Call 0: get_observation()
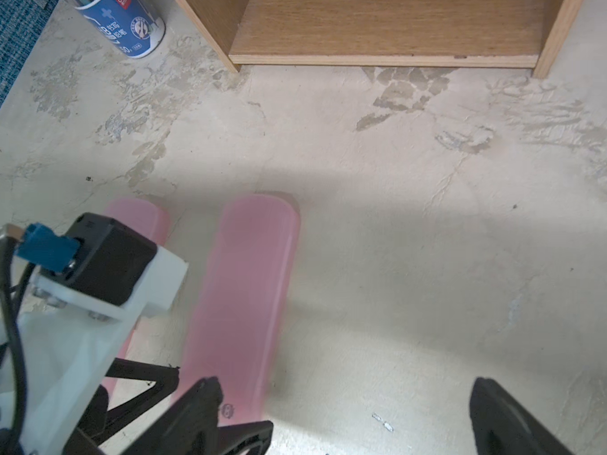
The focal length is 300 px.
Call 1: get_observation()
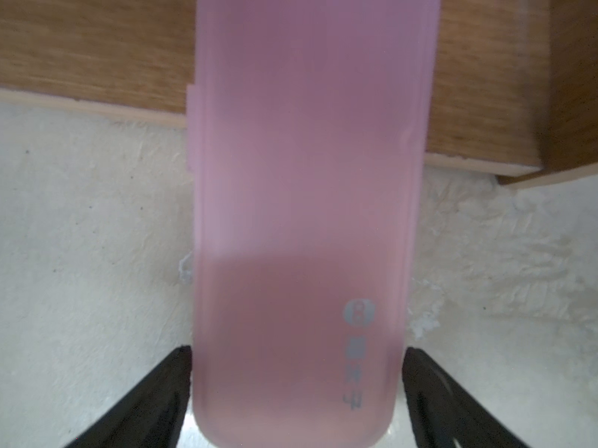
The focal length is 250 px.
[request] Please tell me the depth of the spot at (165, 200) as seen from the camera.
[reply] 0.115 m
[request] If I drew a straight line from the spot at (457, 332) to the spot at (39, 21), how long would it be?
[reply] 0.212 m
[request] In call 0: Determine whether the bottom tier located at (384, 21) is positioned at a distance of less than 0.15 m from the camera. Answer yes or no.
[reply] No
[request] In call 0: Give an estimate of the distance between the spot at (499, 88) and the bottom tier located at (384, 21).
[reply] 0.124 m
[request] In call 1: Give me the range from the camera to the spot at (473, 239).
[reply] 0.123 m
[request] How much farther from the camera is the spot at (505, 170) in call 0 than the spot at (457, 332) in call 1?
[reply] 0.105 m
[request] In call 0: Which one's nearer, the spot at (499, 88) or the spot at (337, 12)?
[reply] The spot at (499, 88)
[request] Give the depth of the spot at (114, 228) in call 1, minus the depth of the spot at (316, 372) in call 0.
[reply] -0.125 m
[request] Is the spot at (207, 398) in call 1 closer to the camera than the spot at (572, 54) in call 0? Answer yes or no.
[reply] Yes
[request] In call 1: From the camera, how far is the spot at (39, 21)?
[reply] 0.094 m
